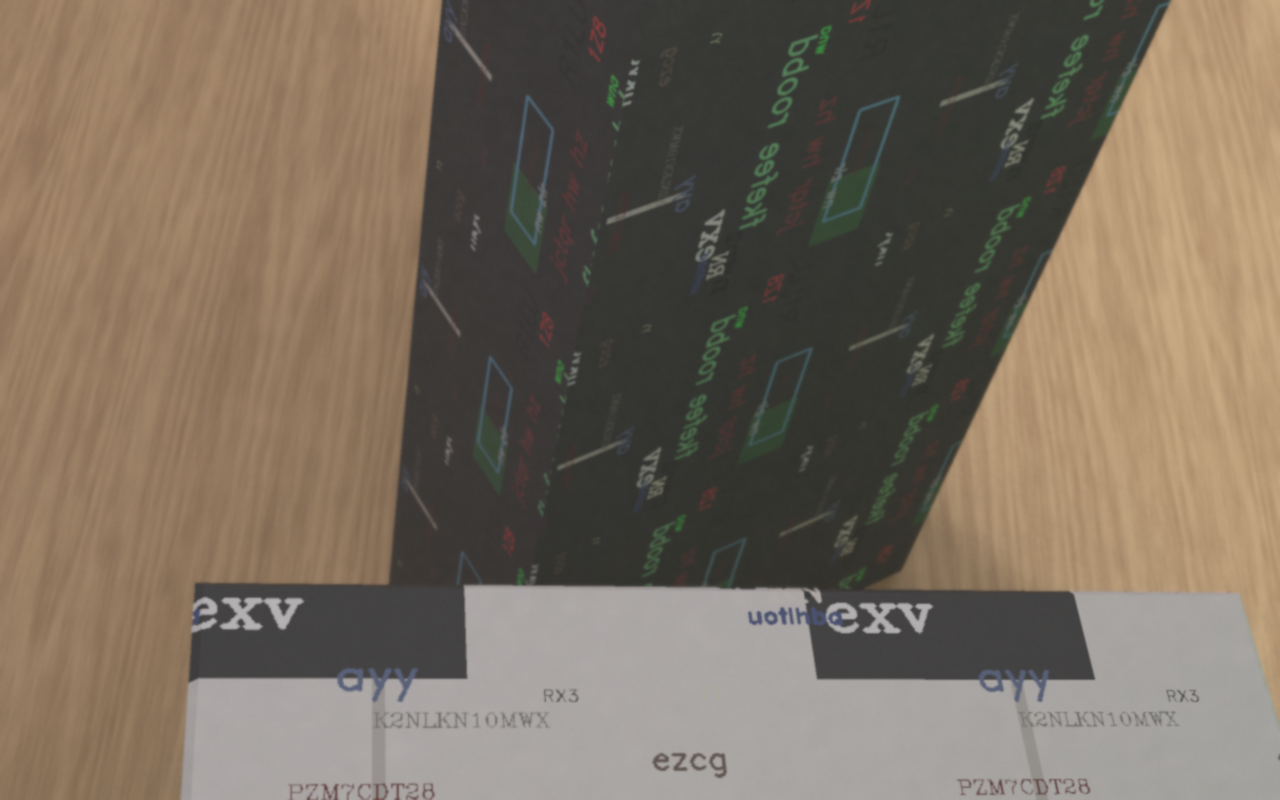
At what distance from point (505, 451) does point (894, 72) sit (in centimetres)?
8.1

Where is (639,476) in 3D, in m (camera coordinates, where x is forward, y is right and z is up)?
(0.284, 0.000, -0.011)

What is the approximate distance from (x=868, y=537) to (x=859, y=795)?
0.646 feet

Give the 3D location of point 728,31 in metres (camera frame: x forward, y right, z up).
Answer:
(0.214, 0.010, 0.040)

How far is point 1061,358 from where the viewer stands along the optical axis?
0.41 meters

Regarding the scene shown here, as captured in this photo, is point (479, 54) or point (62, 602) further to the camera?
point (62, 602)

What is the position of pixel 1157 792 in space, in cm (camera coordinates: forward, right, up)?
(16.1, 4.2, -3.2)

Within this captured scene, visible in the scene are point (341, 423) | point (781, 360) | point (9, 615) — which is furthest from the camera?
point (341, 423)

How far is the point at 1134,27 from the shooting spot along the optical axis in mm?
263

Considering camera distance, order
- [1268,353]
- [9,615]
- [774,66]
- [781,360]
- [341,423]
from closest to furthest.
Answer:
[774,66], [781,360], [9,615], [341,423], [1268,353]

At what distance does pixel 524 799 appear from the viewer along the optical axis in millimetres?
152

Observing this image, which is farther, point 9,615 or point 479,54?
point 9,615

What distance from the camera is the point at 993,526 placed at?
1.263ft

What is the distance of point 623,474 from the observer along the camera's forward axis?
0.28 meters

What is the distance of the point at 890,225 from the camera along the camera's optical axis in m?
0.27

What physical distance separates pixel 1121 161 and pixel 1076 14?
8.29 inches

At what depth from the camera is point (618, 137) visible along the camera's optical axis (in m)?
0.22

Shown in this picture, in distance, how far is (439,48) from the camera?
0.25 meters

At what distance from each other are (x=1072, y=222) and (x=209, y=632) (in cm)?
31.8

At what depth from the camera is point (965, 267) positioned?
290 mm

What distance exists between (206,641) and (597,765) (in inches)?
1.28

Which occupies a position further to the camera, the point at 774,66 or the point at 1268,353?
the point at 1268,353

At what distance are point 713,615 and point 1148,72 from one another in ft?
1.14
